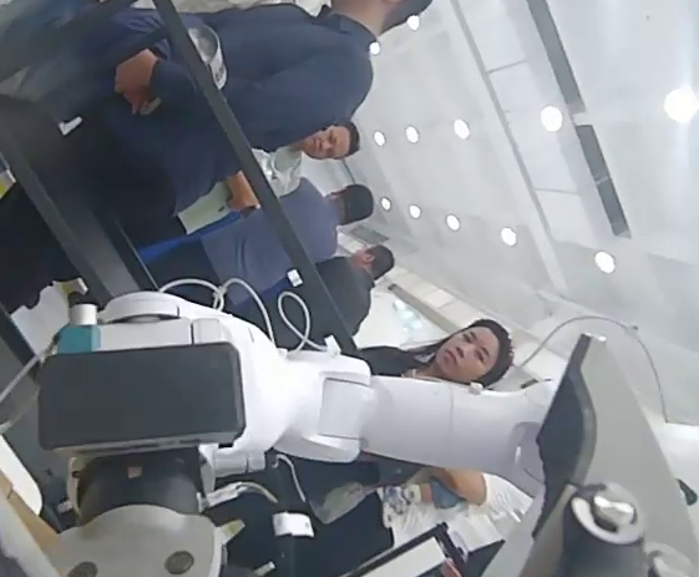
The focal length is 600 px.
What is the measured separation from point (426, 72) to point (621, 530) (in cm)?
681.7

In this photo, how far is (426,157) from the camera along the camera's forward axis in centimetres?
675.5

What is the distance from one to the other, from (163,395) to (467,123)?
6736 mm

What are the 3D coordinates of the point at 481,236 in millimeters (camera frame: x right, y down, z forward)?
(1471, -581, 6925)

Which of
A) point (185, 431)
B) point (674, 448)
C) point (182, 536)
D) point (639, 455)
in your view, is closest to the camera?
point (639, 455)

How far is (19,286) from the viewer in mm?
1486

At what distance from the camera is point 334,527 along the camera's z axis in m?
1.95

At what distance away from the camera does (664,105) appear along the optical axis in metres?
5.28

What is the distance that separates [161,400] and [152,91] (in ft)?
4.37

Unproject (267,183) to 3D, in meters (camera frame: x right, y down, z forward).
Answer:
(-0.141, -0.178, 1.025)

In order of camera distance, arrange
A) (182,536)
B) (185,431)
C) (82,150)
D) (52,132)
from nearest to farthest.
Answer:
(185,431), (182,536), (52,132), (82,150)

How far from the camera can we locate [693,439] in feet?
1.52

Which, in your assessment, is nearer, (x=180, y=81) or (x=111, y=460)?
(x=111, y=460)

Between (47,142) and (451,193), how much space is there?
604.2cm

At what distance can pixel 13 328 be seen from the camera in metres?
1.36

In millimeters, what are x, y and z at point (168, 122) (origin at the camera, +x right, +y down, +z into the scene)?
(-429, -394, 1401)

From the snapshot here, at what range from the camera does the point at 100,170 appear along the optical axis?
1.42m

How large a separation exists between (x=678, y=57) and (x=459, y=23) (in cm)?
215.0

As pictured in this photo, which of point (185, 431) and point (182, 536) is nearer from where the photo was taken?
point (185, 431)

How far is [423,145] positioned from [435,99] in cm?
49.0

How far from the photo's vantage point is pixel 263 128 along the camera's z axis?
4.595 feet

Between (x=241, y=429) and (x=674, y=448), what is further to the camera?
(x=674, y=448)

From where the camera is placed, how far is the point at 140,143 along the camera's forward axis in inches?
54.82
